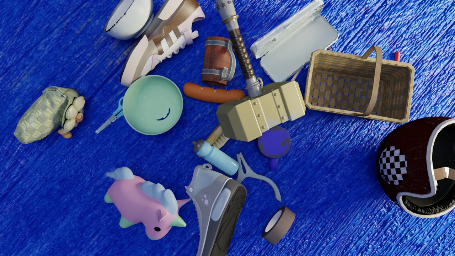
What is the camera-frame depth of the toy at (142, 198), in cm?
78.1
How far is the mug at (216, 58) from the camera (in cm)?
83.0
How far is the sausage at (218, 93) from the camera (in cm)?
85.6
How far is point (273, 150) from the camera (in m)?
0.78
